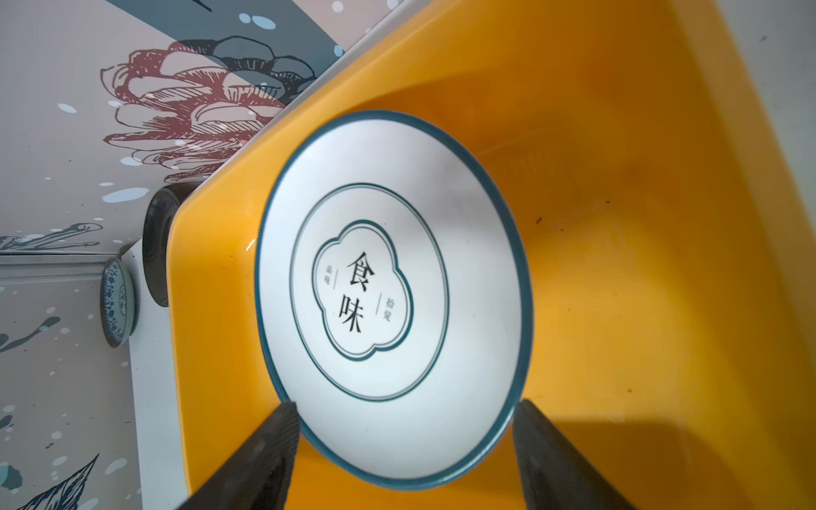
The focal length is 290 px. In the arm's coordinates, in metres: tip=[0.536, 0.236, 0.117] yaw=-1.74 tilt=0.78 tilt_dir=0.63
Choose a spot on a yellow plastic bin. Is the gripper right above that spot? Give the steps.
Yellow plastic bin: pixel (661, 390)
Where the gripper would land: (462, 370)
Offset right in the image ≈ 0.075 m
Offset up in the image ≈ -0.008 m
Image right, in the arm's axes = (cos(yaw), sin(yaw)) = (cos(-1.74), sin(-1.74)) = (-0.168, -0.986)
Image up, in the arm's axes = (-sin(yaw), cos(yaw)) = (0.986, -0.168)
Move = offset right * image right + offset up * image up = 0.075 * (-0.168, -0.986) + (-0.008) * (0.986, -0.168) = (-0.020, -0.073) m
New position = tip + move = (0.536, 0.236) + (-0.020, -0.073) = (0.516, 0.163) m
Length of the move = sqrt((-0.020)^2 + (-0.073)^2) = 0.076 m
Lined up (within 0.02 m)? 0.076 >= 0.02, so no
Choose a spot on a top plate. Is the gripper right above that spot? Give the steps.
Top plate: pixel (395, 294)
Where the gripper would land: (462, 370)
Offset right in the image ≈ -0.039 m
Offset up in the image ≈ 0.031 m
Image right, in the arm's axes = (cos(yaw), sin(yaw)) = (cos(-1.74), sin(-1.74)) = (-0.168, -0.986)
Image up, in the arm's axes = (-sin(yaw), cos(yaw)) = (0.986, -0.168)
Move = offset right * image right + offset up * image up = -0.039 * (-0.168, -0.986) + 0.031 * (0.986, -0.168) = (0.037, 0.033) m
New position = tip + move = (0.536, 0.236) + (0.037, 0.033) = (0.573, 0.269) m
Length of the move = sqrt(0.037^2 + 0.033^2) = 0.050 m
Lined up (within 0.02 m)? 0.050 >= 0.02, so no
